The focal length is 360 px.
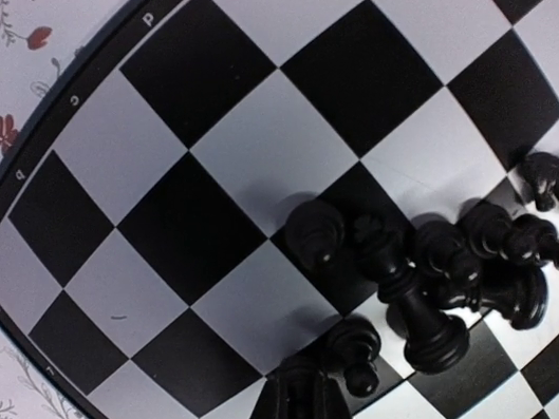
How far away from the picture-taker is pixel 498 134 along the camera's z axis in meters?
0.087

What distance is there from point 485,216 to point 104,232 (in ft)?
0.353

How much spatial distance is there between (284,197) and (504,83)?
7.1cm

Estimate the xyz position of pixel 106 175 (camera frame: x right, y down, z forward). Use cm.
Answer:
(-4.9, -1.0, 9.4)

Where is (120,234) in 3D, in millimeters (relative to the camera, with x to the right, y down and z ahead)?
(-46, 7, 97)

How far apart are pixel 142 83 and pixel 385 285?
3.26 inches

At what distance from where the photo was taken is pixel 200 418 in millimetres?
108

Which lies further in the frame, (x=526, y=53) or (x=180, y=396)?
(x=180, y=396)

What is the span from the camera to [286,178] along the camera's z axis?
9.2cm

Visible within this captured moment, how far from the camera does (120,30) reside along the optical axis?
3.41 inches

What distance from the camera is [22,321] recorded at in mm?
106

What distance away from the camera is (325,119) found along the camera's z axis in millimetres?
89

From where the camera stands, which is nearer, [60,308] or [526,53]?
[526,53]

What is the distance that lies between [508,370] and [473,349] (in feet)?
0.069

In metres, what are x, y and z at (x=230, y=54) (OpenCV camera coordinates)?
(-0.013, -0.040, 0.087)

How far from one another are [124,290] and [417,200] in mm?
89

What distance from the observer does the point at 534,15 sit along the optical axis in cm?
8.0

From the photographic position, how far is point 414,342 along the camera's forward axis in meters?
0.086

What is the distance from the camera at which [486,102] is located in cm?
8.6

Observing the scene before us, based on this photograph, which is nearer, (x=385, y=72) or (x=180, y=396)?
(x=385, y=72)

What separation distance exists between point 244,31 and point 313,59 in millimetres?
20
